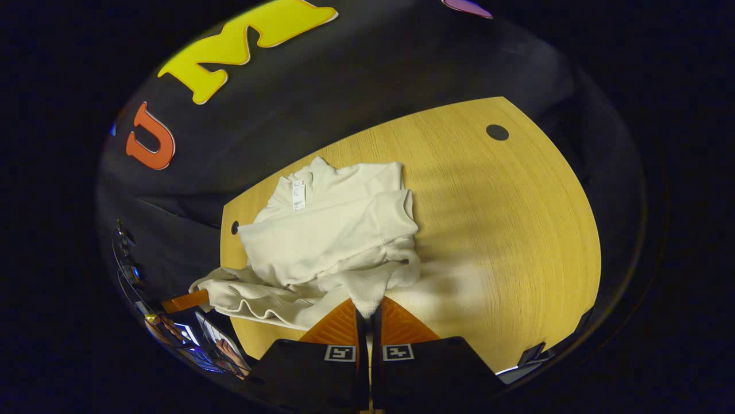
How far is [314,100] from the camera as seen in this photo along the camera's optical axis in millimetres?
331

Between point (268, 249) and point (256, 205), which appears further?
point (256, 205)

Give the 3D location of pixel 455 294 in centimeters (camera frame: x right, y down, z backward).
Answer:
(15.0, 16.2, -26.2)

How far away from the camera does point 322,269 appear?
0.33 m

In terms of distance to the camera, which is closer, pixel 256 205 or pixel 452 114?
pixel 452 114

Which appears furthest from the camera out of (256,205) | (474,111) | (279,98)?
(256,205)

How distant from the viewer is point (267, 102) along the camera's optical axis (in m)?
0.30

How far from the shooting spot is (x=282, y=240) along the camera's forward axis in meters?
0.40

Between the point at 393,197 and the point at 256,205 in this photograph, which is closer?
the point at 393,197

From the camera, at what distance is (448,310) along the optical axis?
0.25 m

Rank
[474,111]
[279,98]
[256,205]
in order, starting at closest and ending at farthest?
[279,98], [474,111], [256,205]

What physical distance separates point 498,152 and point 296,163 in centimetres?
57.0

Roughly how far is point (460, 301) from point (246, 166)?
2.293ft

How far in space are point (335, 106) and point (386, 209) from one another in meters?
0.30

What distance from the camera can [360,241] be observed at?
31.8cm

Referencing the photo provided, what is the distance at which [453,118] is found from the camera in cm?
38.9

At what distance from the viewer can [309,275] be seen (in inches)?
13.17

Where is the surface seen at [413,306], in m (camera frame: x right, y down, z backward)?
(0.078, 0.187, -0.276)

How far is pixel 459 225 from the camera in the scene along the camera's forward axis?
304 mm

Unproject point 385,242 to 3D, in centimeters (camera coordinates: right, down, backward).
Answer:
(2.8, 5.8, -30.7)

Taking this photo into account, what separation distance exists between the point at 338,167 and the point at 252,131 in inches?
10.51

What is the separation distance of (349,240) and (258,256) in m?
0.27

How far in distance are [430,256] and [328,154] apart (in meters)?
0.40
